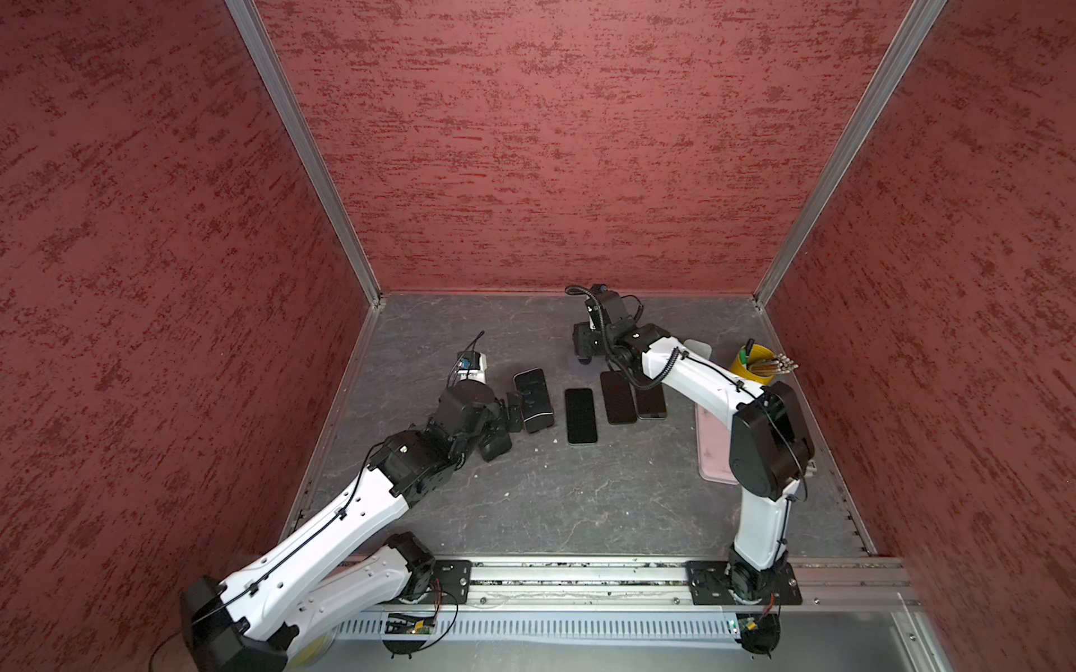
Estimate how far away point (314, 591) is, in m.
0.519
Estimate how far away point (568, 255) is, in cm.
114.5
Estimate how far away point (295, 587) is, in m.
0.415
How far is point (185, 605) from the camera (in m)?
0.393
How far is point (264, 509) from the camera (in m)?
0.793
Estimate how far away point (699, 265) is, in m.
1.177
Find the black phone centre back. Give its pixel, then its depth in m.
(530, 389), 0.905 m
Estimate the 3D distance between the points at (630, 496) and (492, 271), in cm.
71.3
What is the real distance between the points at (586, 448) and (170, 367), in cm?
75.3
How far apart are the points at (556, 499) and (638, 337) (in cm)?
41.2
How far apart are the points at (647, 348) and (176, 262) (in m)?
0.725
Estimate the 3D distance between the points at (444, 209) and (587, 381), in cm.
57.0
